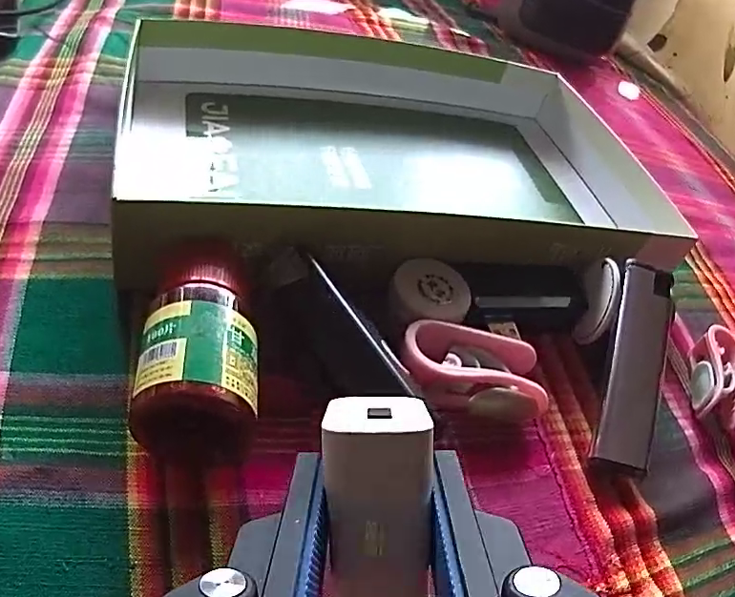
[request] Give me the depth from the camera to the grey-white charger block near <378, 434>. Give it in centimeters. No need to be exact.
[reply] 9 centimeters
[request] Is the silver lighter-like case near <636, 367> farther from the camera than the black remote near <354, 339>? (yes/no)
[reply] yes
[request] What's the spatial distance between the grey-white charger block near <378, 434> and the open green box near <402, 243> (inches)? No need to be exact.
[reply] 4 inches
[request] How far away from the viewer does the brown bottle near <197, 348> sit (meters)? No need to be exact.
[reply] 0.13 meters
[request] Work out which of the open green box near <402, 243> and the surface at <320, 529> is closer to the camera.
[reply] the surface at <320, 529>
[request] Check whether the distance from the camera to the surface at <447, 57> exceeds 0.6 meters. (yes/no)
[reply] no
